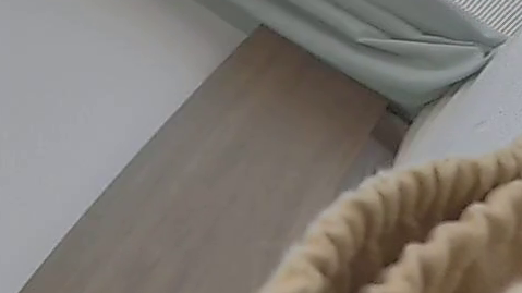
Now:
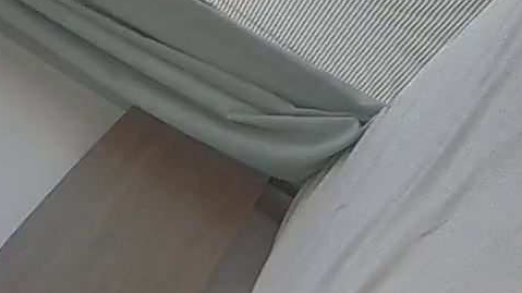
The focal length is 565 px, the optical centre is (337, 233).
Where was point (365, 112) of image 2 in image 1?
[489, 43]
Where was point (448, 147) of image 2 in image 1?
out of view
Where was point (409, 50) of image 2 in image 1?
out of view
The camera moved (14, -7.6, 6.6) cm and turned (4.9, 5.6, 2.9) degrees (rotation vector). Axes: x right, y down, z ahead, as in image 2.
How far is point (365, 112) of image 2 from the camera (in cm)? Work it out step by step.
Match in image 1: (489, 43)
Lens distortion: too large to triangulate
Depth by eye ~ 123.1 cm
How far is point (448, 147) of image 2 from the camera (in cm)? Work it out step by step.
Match in image 1: out of view, so can't triangulate
Depth by eye ~ 64.6 cm
